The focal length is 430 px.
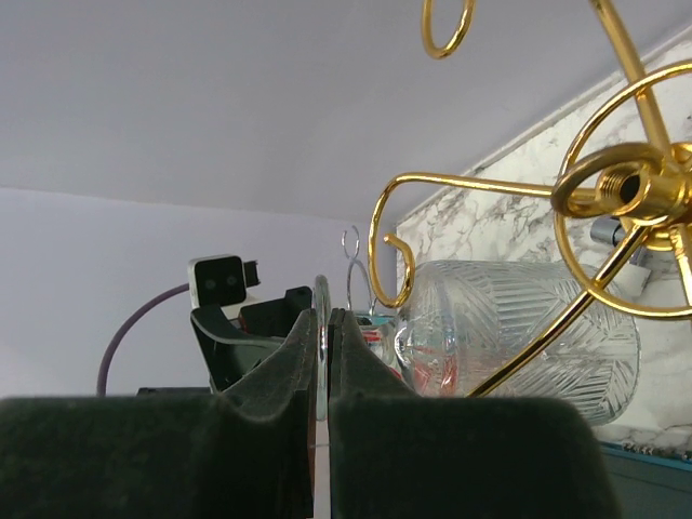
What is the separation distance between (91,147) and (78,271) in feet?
0.930

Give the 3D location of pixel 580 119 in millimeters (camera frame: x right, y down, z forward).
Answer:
(283, -176, 515)

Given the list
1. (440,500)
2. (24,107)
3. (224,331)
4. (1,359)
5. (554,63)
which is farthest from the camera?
(1,359)

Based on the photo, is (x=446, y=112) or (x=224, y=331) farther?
(x=446, y=112)

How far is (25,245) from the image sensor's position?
2.658 ft

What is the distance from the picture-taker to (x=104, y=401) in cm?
3.3

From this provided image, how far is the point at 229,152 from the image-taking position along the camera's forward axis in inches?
27.57

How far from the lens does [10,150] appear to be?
683 mm

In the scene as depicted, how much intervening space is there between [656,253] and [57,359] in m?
0.950

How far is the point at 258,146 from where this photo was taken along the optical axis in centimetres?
67.7

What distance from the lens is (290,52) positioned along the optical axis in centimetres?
47.1

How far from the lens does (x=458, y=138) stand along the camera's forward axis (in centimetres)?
65.0

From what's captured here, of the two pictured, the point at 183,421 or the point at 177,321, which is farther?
the point at 177,321

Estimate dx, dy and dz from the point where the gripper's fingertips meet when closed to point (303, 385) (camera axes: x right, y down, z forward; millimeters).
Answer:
(-4, 6, -61)

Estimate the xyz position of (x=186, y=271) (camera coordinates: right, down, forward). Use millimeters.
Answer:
(-343, 20, 891)

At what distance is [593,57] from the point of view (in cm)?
46.6

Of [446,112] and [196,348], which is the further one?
[196,348]

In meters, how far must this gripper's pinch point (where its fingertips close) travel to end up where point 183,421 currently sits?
0.112

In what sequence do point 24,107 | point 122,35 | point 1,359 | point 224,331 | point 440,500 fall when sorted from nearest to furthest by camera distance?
1. point 440,500
2. point 224,331
3. point 122,35
4. point 24,107
5. point 1,359

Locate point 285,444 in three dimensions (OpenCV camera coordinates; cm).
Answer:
(-1.0, 3.0, 6.9)

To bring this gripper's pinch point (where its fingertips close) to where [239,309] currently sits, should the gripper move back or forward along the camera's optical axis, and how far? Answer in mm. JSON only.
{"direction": "forward", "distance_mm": 191}

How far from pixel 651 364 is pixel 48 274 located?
970 mm

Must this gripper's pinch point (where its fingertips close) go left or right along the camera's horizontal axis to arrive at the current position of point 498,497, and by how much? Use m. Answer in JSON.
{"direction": "right", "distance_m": 0.016}

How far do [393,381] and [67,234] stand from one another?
94.8 cm

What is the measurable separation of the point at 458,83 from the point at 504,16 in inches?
4.26

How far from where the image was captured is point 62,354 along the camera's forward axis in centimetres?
79.2

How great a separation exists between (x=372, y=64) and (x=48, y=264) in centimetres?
73.3
